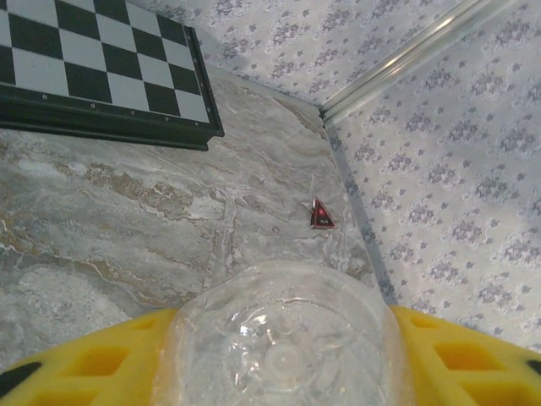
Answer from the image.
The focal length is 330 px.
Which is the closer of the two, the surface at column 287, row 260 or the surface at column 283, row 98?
surface at column 287, row 260
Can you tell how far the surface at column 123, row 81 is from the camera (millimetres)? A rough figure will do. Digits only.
356
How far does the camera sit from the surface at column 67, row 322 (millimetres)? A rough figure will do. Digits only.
273
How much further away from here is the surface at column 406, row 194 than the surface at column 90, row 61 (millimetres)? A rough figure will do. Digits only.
341
